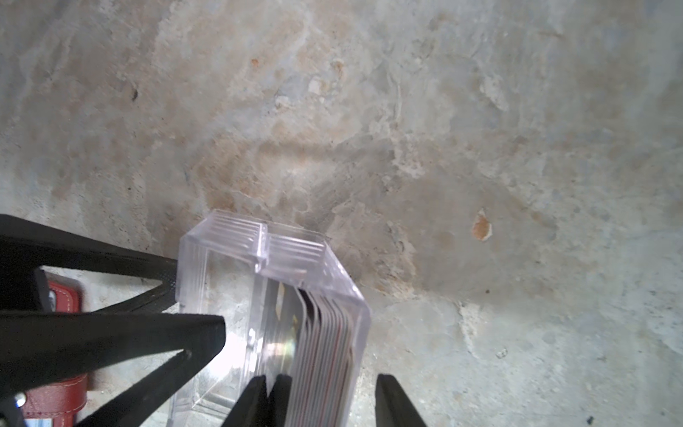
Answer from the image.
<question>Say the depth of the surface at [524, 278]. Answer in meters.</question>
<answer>0.129 meters, roughly.</answer>
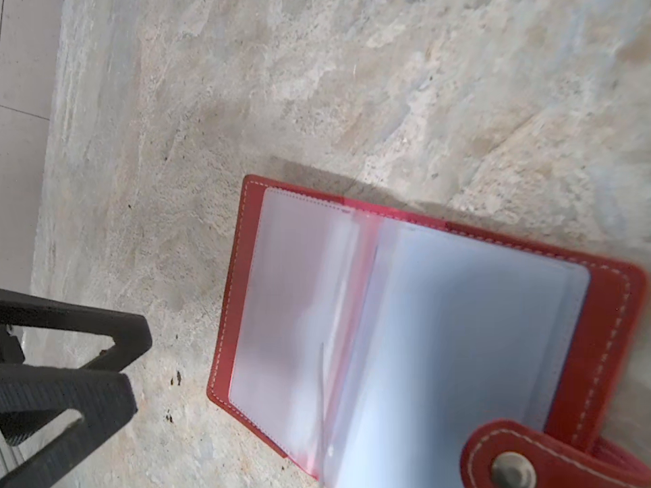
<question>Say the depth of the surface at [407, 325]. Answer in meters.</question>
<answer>0.153 meters, roughly.</answer>
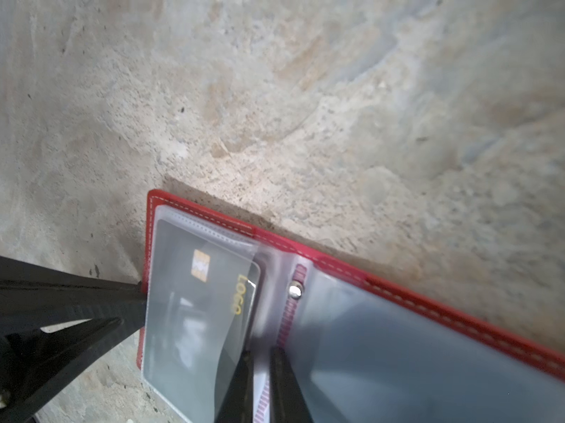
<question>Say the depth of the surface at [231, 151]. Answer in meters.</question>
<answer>0.100 meters, roughly.</answer>
